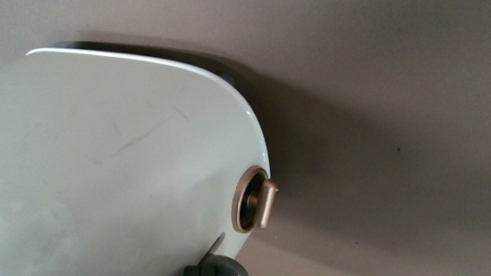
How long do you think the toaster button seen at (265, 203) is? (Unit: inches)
approx. 1.5 inches
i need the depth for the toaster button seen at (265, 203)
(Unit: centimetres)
approx. 19.3 centimetres
